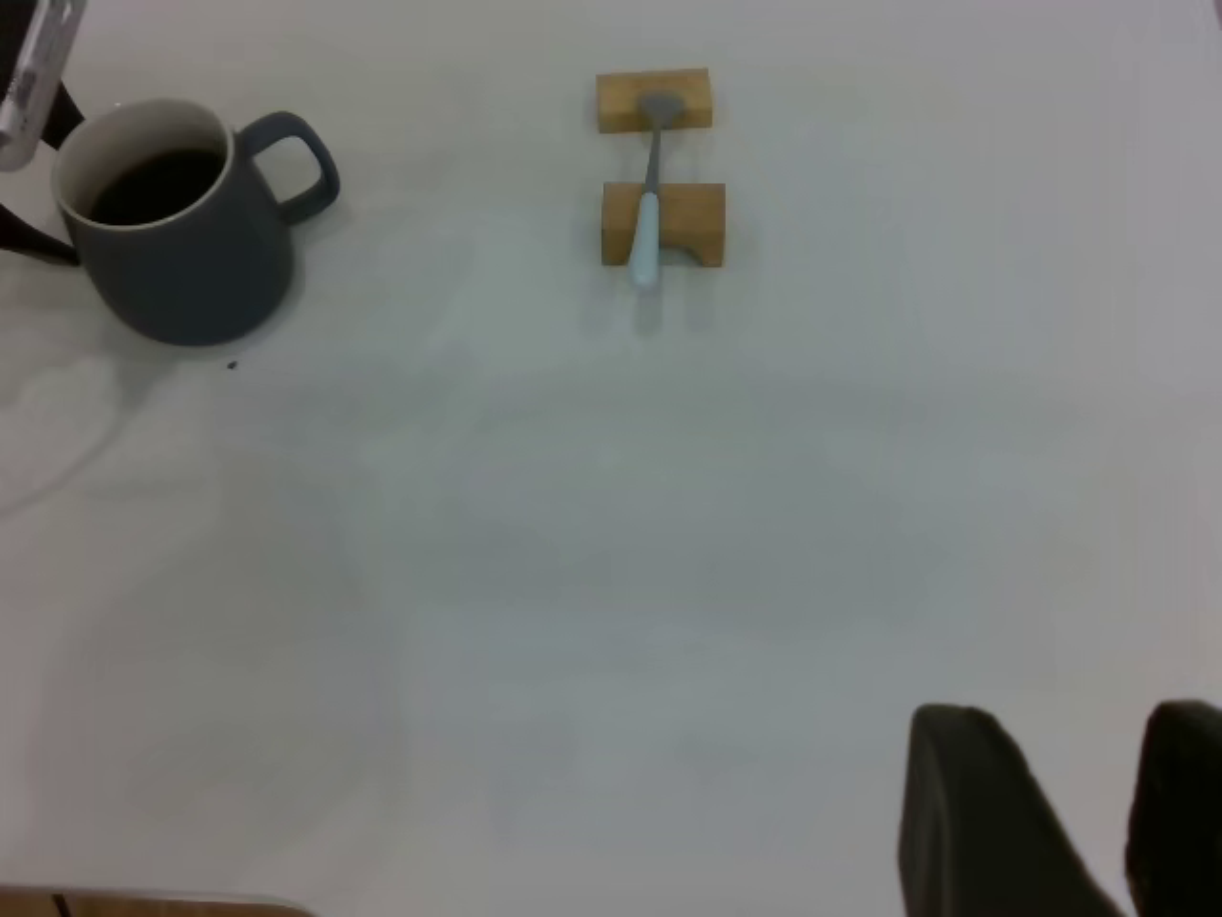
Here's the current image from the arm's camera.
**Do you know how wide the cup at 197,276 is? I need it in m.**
0.103 m

